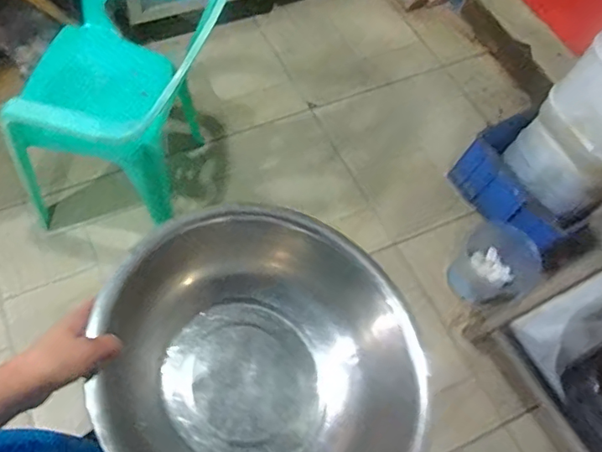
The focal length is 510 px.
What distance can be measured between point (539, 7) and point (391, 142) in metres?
1.025

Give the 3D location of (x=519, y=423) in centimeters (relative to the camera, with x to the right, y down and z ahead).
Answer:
(58.7, 54.3, 148.3)

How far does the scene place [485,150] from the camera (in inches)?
66.85

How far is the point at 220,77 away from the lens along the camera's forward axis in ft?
5.898

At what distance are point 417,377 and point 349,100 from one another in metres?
1.418

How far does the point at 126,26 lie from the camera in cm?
167.7

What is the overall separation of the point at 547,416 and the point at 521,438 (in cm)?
9.4

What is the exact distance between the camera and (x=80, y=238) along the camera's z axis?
4.814 feet

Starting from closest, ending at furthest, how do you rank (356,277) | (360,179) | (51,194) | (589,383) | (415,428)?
(415,428)
(356,277)
(589,383)
(51,194)
(360,179)

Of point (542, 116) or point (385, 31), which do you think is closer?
point (542, 116)

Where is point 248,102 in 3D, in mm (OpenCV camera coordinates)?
(-195, -438, 1798)

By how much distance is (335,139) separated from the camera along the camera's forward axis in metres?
1.780

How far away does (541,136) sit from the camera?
1.537 meters

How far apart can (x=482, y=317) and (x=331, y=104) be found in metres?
0.866

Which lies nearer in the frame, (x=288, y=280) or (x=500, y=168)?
(x=288, y=280)

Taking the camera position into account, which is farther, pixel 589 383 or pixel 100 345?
pixel 589 383

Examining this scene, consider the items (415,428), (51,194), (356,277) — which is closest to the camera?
(415,428)

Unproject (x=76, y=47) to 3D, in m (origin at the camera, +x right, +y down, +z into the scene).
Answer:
(-0.601, -0.477, 1.296)

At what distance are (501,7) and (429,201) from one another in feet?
2.932

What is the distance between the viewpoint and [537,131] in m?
1.547

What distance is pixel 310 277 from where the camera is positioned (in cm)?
67.5

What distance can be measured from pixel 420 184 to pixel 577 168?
43.7cm

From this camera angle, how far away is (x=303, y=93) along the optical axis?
1.854m
